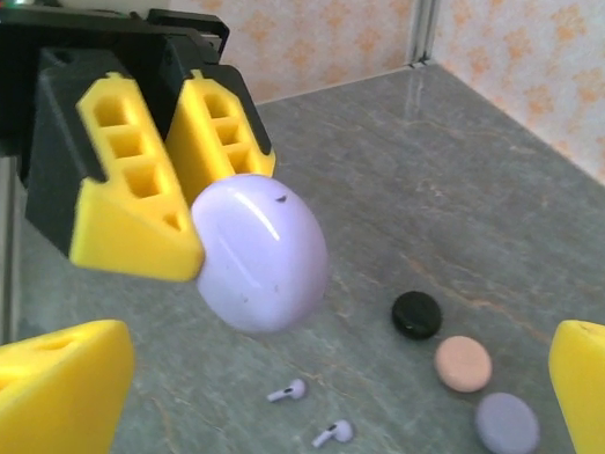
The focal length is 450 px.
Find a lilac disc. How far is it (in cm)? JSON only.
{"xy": [507, 423], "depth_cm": 36.3}
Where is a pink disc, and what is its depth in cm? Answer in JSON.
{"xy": [463, 363], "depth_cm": 40.1}
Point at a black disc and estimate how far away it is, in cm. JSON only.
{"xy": [417, 313], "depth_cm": 43.6}
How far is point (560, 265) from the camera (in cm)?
50.9
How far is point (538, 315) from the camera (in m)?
0.460
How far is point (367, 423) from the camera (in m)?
0.378
